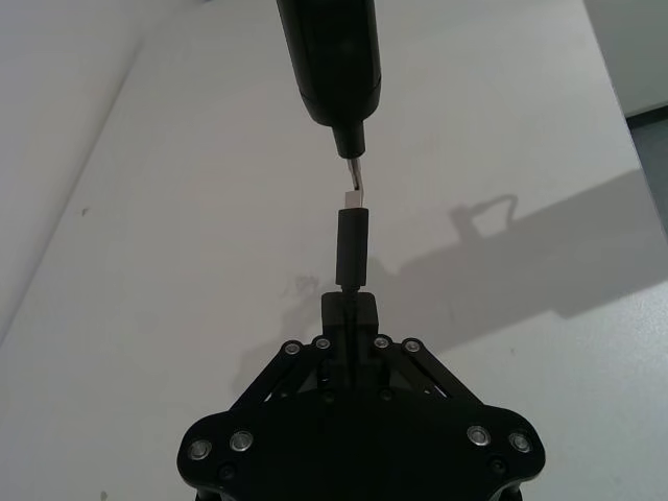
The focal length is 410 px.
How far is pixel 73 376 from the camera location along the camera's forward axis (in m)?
0.36

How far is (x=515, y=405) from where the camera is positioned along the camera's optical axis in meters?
0.25

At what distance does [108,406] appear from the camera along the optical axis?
331mm

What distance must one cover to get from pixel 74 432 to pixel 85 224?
10.08 inches

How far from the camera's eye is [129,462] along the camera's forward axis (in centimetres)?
29.8

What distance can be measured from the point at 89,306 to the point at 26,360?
7.1cm

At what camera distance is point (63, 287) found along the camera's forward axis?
1.422 feet

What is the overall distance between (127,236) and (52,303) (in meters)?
0.10

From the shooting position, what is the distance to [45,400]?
1.153 ft

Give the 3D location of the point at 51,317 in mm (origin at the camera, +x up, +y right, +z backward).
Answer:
(-66, -285, -412)

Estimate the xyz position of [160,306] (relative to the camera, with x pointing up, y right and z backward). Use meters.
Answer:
(-0.050, -0.161, -0.382)

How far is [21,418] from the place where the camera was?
0.35m

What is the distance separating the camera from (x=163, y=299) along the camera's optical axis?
386 mm

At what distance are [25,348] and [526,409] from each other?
1.451 ft

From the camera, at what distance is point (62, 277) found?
0.44 meters

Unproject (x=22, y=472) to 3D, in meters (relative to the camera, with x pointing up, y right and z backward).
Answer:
(-0.171, -0.242, -0.317)
